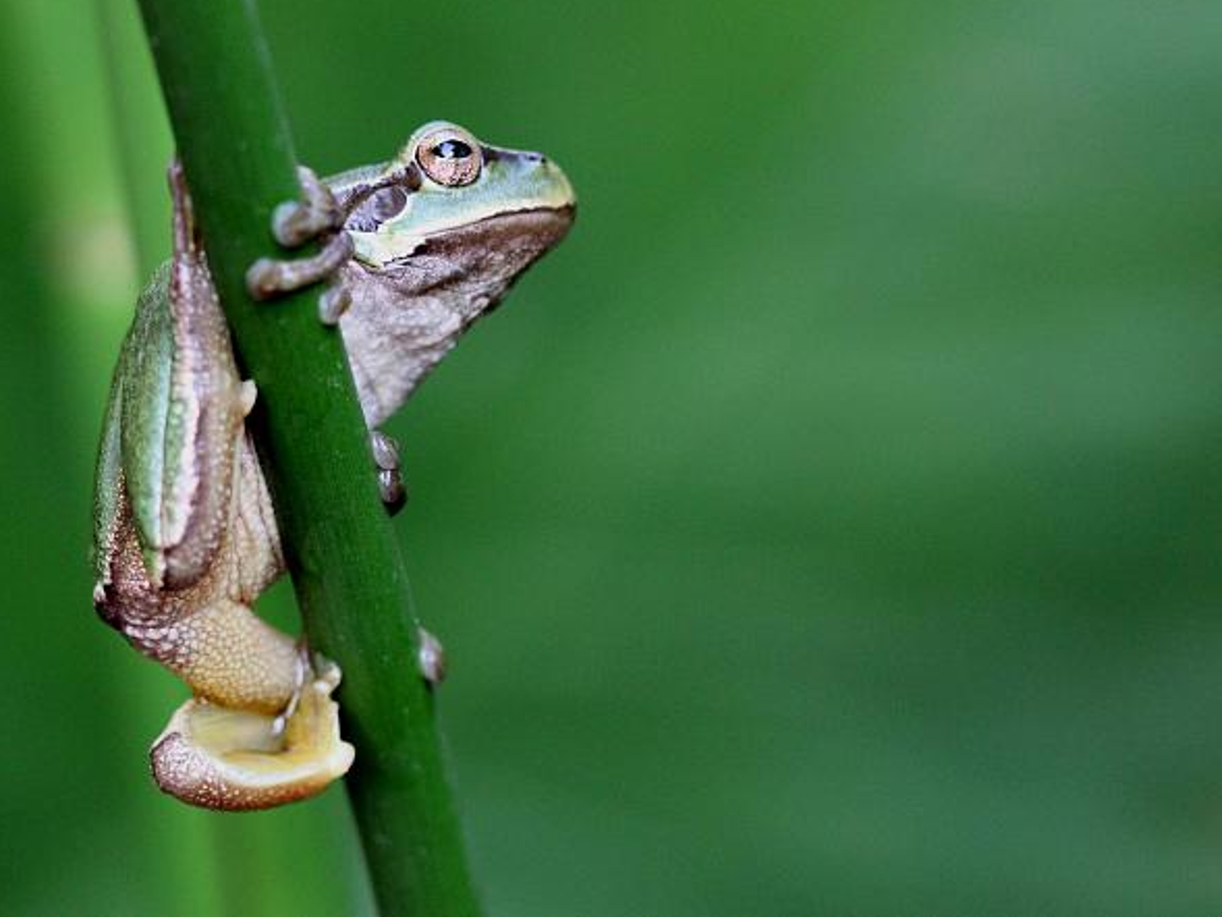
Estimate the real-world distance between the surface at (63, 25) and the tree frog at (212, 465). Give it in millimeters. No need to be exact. The distance of the surface at (63, 25) from the tree frog at (212, 465) is about 25 mm.
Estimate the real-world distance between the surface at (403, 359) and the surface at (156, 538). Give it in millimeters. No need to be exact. The distance of the surface at (403, 359) from the surface at (156, 538) is about 21 mm.
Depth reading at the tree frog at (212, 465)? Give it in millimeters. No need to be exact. From the viewpoint of this photo, the tree frog at (212, 465) is 131 mm away.
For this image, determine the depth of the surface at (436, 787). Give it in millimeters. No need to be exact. Seen from the camera, the surface at (436, 787) lies at a depth of 120 mm.
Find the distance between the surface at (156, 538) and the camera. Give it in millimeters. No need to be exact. The surface at (156, 538) has a depth from the camera of 133 mm.
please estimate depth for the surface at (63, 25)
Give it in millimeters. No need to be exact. The distance between the lens and the surface at (63, 25) is 139 mm.
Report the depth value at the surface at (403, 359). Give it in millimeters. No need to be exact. The depth of the surface at (403, 359) is 147 mm.
